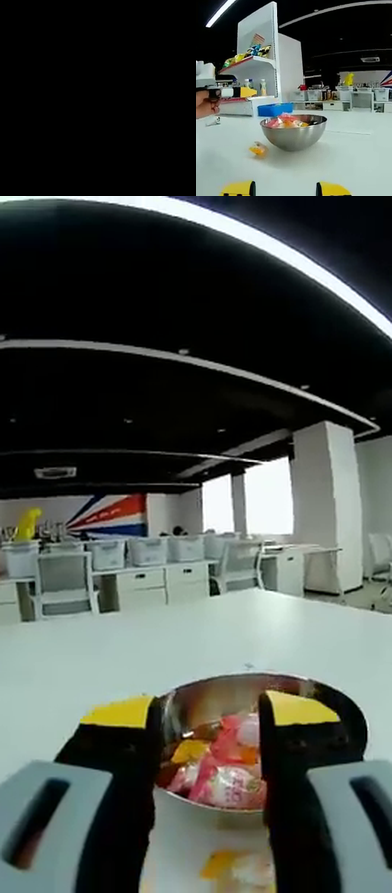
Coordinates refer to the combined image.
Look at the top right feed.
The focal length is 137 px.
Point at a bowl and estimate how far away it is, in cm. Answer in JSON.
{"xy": [293, 138], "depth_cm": 32.9}
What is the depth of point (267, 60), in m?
1.226
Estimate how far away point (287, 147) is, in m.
0.356
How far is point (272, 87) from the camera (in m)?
1.368
